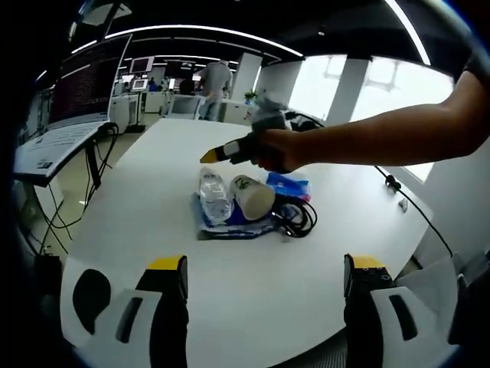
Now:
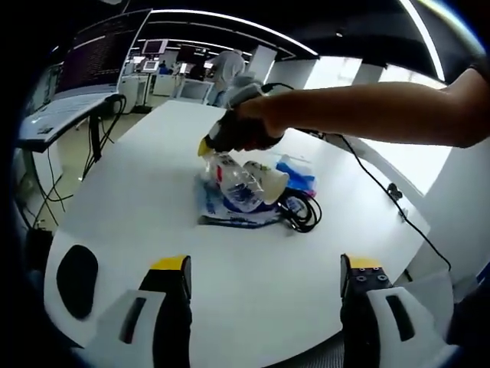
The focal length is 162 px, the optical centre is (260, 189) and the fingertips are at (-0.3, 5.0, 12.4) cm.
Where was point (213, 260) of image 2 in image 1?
[212, 271]
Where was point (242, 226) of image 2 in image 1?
[239, 237]
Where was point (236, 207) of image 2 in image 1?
[232, 220]
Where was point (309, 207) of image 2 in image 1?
[304, 211]
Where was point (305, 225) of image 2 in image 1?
[301, 230]
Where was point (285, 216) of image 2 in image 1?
[281, 224]
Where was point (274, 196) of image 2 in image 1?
[267, 206]
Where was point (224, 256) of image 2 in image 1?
[224, 267]
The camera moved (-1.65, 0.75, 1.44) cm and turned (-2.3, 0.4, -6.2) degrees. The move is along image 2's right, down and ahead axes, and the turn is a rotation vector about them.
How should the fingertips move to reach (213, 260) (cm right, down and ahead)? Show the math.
Match in image 1: (212, 271)
Lens distortion: too large to triangulate
Depth by eye ≈ 20.1 cm
Right of the camera ≈ -6.6 cm
Down from the camera ≈ 9.8 cm
From the fingertips = (right, down, depth) − fingertips = (-6.6, 9.8, 20.1) − (-0.3, 5.0, 12.4) = (-6.3, 4.8, 7.7) cm
Between the fingers? no
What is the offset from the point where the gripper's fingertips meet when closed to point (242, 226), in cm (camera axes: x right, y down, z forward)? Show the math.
Match in image 1: (239, 237)
Lens distortion: small
With the camera's turn undone = (239, 237) rotated by (2.3, -0.4, 6.2) degrees = (233, 227)
Parallax in x = 233 − 242 = -9 px, too small to triangulate
Depth by eye ≈ 27.0 cm
Right of the camera ≈ -3.2 cm
Down from the camera ≈ 6.4 cm
From the fingertips = (right, down, depth) − fingertips = (-3.2, 6.4, 27.0) − (-0.3, 5.0, 12.4) = (-2.9, 1.4, 14.6) cm
Between the fingers? no
